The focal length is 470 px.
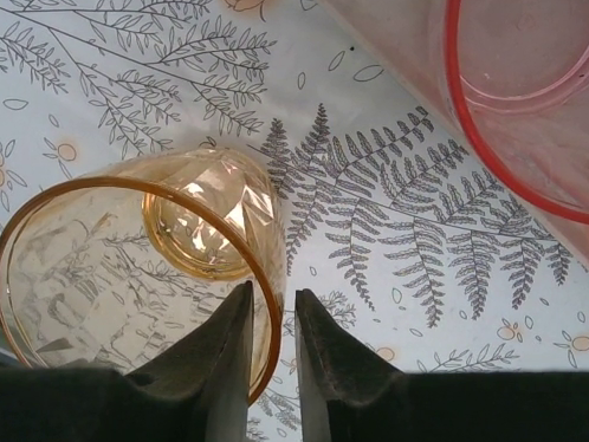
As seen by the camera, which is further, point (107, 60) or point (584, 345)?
point (584, 345)

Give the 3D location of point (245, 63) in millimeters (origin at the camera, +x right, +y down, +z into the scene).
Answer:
(-20, -63, 186)

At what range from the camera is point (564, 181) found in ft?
0.612

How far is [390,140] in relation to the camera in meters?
0.191

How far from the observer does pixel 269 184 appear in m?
0.202

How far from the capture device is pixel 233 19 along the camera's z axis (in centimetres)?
18.0

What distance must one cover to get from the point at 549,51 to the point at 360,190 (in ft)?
0.278

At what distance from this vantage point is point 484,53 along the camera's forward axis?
0.567 ft

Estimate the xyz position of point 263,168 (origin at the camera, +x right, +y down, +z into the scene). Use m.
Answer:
(-0.014, -0.022, 0.201)

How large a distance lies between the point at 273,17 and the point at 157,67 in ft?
0.169

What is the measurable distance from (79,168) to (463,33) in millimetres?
169

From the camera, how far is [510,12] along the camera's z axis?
0.548 ft

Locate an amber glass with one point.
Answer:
(136, 274)

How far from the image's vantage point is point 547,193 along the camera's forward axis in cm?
18.9

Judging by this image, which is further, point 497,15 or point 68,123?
point 68,123

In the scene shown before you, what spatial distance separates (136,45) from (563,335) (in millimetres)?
225

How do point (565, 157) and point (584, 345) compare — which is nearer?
point (565, 157)

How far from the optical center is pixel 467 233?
201 mm
